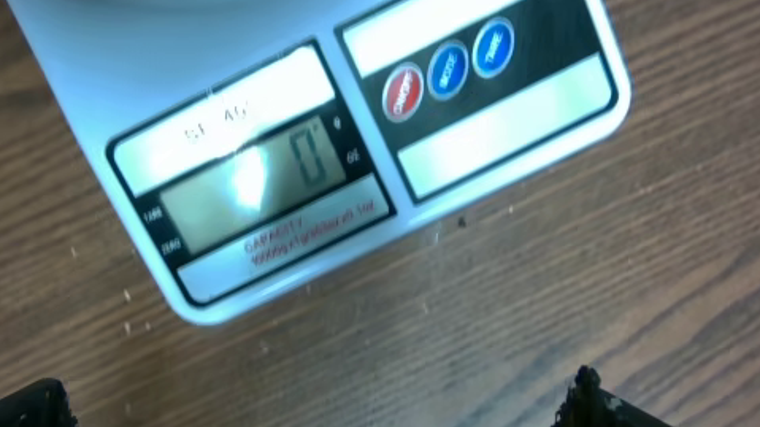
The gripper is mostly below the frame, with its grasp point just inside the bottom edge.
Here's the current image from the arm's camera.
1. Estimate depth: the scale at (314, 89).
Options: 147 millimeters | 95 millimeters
147 millimeters
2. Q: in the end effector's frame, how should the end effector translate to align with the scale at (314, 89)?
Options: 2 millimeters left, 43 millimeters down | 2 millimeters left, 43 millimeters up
2 millimeters left, 43 millimeters up
